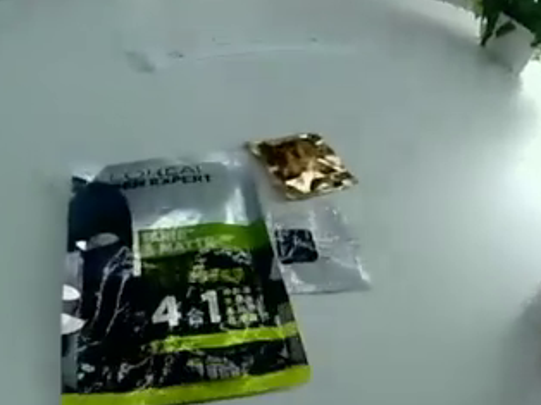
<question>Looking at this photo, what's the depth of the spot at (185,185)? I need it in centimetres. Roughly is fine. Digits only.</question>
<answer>23</answer>
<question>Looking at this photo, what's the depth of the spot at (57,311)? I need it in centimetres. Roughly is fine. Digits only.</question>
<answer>16</answer>
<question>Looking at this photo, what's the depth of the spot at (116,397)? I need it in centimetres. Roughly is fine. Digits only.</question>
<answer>13</answer>
